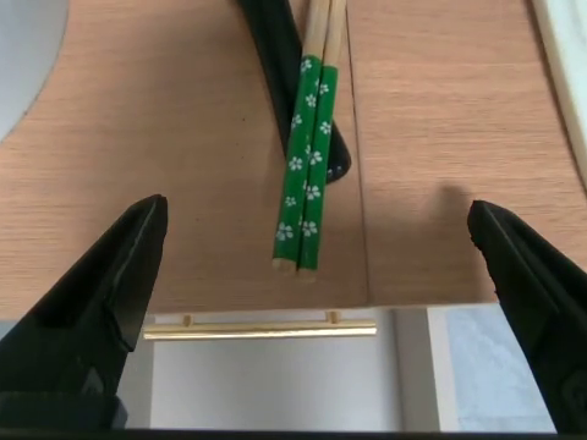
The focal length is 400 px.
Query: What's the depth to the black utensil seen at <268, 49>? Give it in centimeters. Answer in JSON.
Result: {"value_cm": 15.7}
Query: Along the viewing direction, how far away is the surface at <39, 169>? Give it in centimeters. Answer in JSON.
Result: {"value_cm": 15.1}
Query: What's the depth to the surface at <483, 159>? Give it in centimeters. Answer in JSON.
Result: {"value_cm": 15.5}
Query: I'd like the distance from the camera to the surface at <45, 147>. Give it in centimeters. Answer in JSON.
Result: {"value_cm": 15.3}
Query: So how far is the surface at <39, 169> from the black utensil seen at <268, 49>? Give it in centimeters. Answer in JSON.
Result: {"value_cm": 10.0}
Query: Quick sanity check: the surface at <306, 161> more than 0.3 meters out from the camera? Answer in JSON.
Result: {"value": false}
